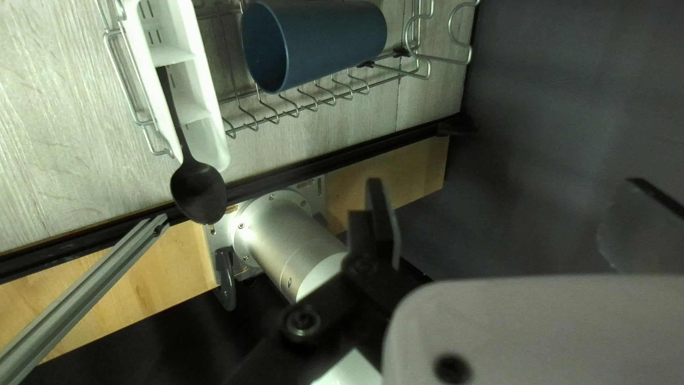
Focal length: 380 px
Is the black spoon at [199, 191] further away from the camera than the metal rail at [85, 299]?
No.

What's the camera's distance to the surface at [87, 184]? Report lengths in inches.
15.7 inches.

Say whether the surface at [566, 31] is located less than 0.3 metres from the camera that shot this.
No.

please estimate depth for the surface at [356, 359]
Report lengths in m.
0.300 metres.

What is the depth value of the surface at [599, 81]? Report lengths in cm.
54.9 centimetres.

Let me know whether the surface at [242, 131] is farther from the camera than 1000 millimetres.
No.

